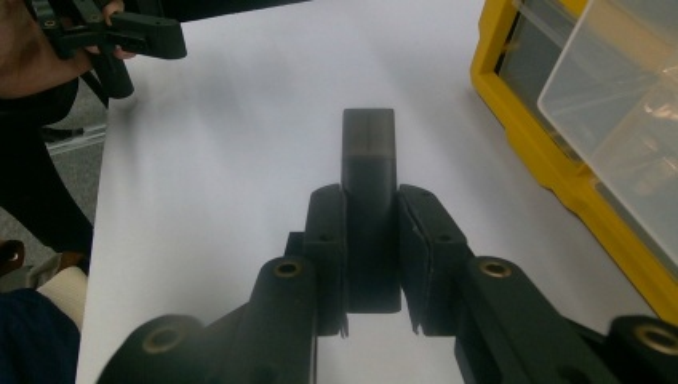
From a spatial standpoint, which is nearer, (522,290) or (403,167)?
(522,290)

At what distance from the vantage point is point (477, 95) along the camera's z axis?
1.071 feet

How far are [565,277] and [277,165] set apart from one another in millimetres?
225

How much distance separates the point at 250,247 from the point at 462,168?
17.7cm

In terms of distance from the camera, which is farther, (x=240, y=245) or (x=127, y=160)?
(x=127, y=160)

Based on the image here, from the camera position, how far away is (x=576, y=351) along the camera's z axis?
47mm

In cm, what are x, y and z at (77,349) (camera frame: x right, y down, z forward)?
(-23.3, 14.1, 30.8)

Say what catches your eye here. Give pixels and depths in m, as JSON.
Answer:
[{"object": "small block", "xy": [368, 192], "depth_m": 0.092}]

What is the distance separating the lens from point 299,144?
304mm

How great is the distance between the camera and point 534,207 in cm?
25.7

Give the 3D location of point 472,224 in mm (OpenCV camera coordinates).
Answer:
(97, 24, 252)

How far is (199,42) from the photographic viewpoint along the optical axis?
1.298 feet

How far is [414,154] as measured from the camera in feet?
0.955

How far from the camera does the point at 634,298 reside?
21.7 centimetres

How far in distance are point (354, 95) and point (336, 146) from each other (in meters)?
0.067

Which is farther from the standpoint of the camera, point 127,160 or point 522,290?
point 127,160

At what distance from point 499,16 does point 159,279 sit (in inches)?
12.50

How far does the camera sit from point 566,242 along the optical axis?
240 millimetres
